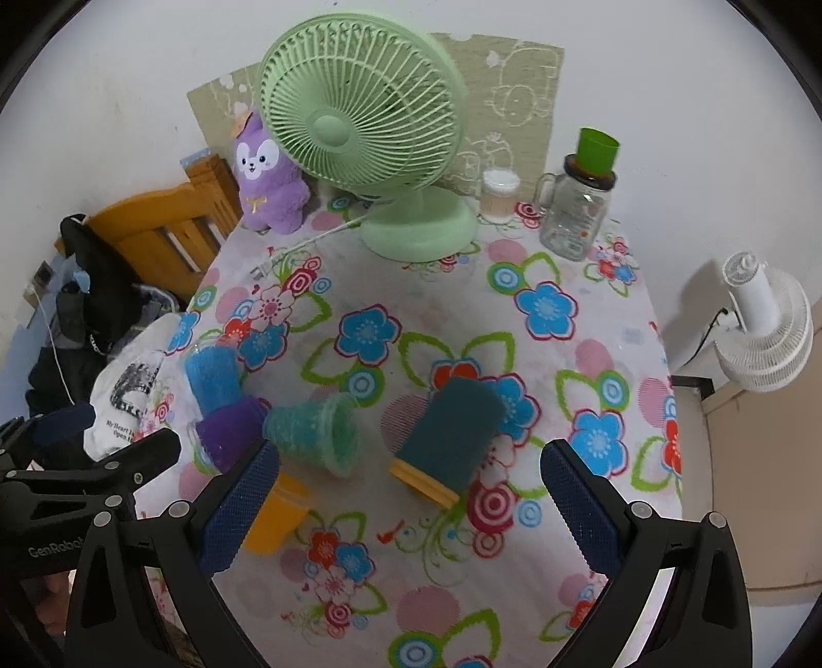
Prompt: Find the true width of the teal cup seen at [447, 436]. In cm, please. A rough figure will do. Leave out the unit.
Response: 7

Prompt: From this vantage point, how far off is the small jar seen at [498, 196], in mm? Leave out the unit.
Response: 403

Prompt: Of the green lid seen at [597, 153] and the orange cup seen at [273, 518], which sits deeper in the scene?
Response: green lid

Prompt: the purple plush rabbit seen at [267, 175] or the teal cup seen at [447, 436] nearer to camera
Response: teal cup

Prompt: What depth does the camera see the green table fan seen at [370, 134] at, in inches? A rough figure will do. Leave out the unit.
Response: 9

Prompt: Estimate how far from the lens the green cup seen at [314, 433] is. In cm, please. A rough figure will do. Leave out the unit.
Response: 25

